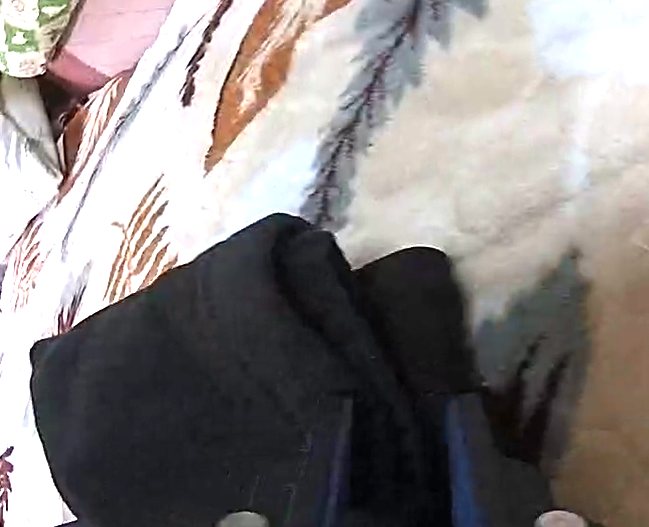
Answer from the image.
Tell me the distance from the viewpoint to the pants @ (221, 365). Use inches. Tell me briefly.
Looks like 6.3 inches.

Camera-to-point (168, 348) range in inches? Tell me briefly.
6.9 inches or so.

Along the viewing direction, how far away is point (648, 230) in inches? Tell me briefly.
About 4.4 inches.

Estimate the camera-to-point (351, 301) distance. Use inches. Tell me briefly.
About 5.8 inches.

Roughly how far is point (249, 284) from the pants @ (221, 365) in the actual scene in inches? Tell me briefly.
Just about 1.0 inches.

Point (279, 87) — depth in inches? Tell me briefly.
11.1 inches, roughly.

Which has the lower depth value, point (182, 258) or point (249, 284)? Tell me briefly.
It's point (249, 284).

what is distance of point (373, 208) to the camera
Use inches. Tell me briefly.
It's about 7.7 inches away.

